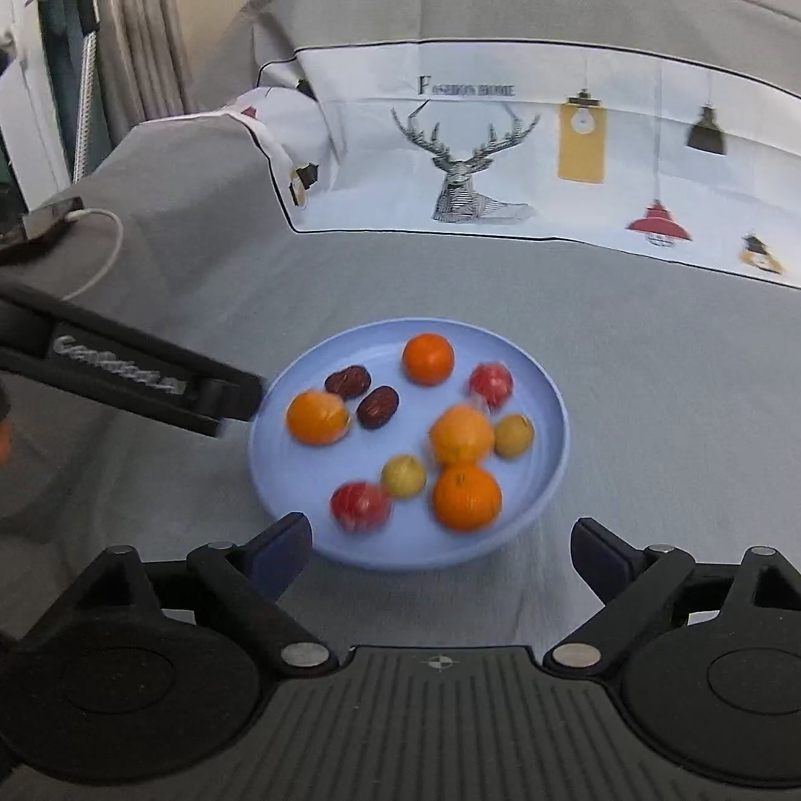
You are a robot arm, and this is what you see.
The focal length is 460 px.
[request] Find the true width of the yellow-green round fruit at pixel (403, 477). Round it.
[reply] 1 in
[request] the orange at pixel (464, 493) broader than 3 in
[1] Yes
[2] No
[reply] [2]
